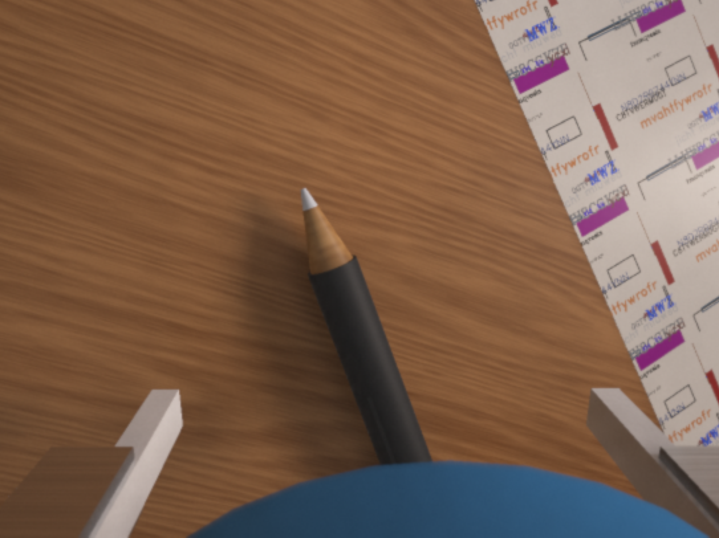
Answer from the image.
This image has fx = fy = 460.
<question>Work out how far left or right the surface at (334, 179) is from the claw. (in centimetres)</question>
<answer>left: 1.3</answer>
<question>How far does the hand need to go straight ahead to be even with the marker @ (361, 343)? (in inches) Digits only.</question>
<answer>0.8</answer>
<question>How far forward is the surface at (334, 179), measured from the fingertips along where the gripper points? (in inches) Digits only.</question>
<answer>1.8</answer>
